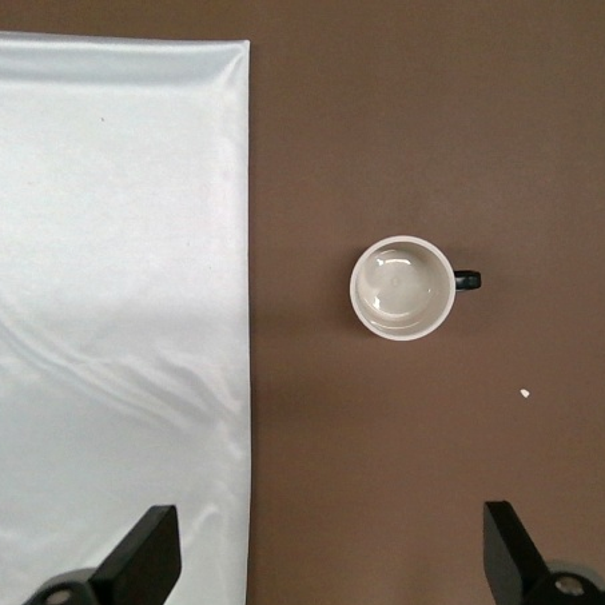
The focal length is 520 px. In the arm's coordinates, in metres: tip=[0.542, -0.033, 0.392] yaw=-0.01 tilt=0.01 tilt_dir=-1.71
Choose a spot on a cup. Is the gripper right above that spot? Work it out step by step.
Cup: at (406, 283)
Where the gripper would land: (353, 330)
Offset right in the picture ≈ 0.057 m
Offset up in the picture ≈ 0.050 m
Picture right, in the arm's axes = (cos(yaw), sin(yaw)) = (cos(-0.01), sin(-0.01)) = (1.000, -0.010)
Picture up, in the arm's axes = (-sin(yaw), cos(yaw)) = (0.010, 1.000)
Move = offset right × picture right + offset up × picture up = 0.057 × (1.000, -0.010) + 0.050 × (0.010, 1.000) = (0.058, 0.049) m
Goal = tip + move = (0.542, -0.033) + (0.058, 0.049) = (0.600, 0.016) m
Distance to move = √(0.058² + 0.049²) = 0.076 m
Lined up (within 0.02 m)? 0.076 ≥ 0.02, so no
